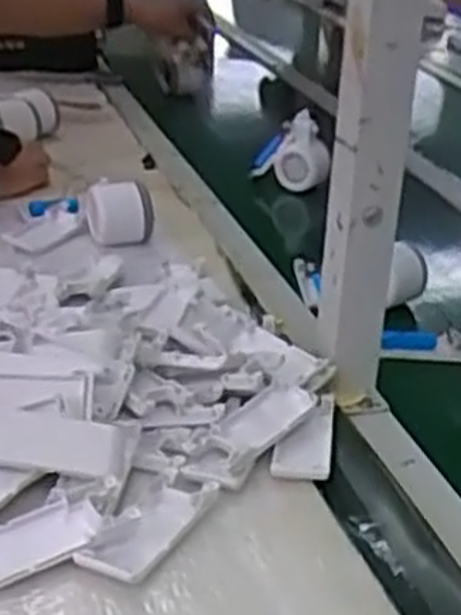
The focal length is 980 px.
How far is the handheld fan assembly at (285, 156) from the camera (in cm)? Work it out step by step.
Endpoints: (311, 114), (252, 178)
Real size ≈ 10.7 cm
Apparent size = √((311 − 252)² + (178 − 114)²) = 87 px
Distance = focal length × real size ÷ apparent size = 980 × 10.7 ÷ 87 = 120.5 cm
